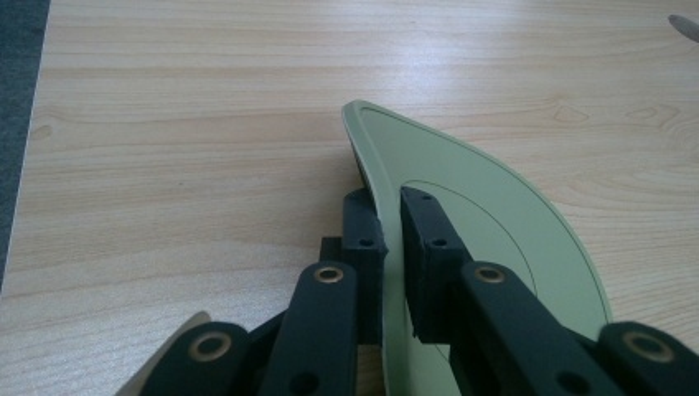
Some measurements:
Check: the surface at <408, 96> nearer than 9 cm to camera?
no

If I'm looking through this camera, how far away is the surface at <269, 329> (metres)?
0.068 m

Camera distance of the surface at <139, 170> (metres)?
0.153 m

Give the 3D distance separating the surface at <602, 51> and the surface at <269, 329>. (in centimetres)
36.0 cm

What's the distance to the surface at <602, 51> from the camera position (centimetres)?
30.1 cm

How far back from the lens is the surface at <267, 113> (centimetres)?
18.5 cm

